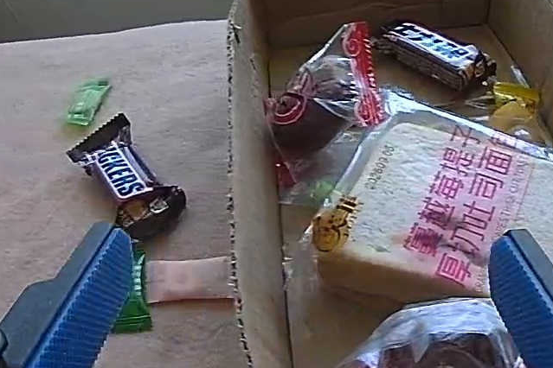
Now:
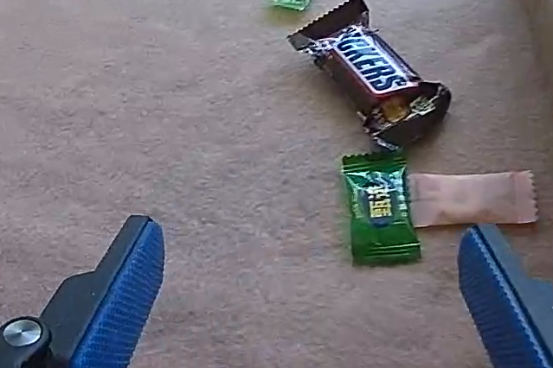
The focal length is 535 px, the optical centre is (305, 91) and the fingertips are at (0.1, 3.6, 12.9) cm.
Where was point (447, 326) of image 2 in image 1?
out of view
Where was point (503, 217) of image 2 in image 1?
[216, 293]
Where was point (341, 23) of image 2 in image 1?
[108, 137]
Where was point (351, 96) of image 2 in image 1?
[109, 199]
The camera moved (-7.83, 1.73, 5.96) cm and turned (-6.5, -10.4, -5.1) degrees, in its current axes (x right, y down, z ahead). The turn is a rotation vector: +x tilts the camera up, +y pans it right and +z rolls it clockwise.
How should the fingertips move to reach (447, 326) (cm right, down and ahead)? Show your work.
Same point in image 1: out of view, so can't triangulate
Estimated depth: about 16.2 cm
Right of the camera: about 4.7 cm
Down from the camera: about 7.9 cm
Offset = (right, down, depth) - fingertips = (4.7, 7.9, 16.2) - (0.1, 3.6, 12.9) = (4.6, 4.3, 3.3) cm
Between the fingers? no
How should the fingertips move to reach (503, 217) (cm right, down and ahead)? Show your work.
Same point in image 1: (216, 293)
Lens distortion: too large to triangulate
Estimated depth: about 18.4 cm
Right of the camera: about 7.3 cm
Down from the camera: about 4.7 cm
Offset = (right, down, depth) - fingertips = (7.3, 4.7, 18.4) - (0.1, 3.6, 12.9) = (7.2, 1.1, 5.5) cm
Between the fingers? no
